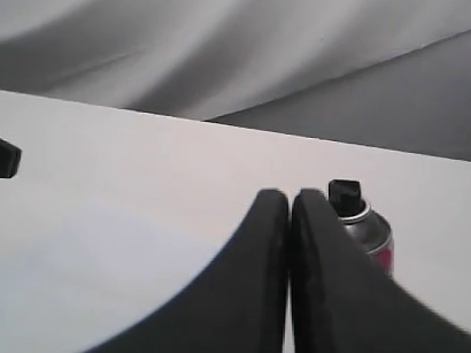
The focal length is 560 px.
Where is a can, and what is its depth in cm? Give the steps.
Pixel: (365, 224)
Edges: (334, 180), (393, 263)
Size in the image = √((393 - 334)² + (263 - 180)²) = 102 px
Real size ≈ 6.3 cm
Depth = focal length × real size / size in the image = 560 × 6.3 / 102 = 34.6 cm
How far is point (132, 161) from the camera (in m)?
0.758
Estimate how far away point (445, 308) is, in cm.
47.0
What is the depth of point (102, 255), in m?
0.561
